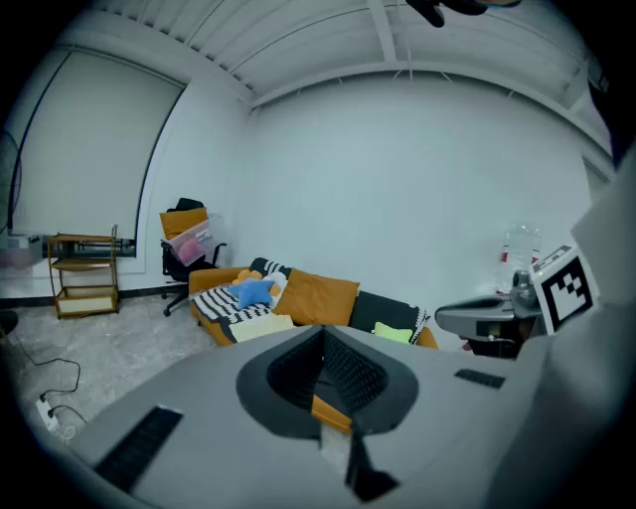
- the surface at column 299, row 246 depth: 50.7in.
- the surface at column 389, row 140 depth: 37.4in.
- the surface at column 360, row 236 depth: 41.8in.
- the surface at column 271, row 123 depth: 60.1in.
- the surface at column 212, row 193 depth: 61.9in.
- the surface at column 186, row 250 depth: 43.2in.
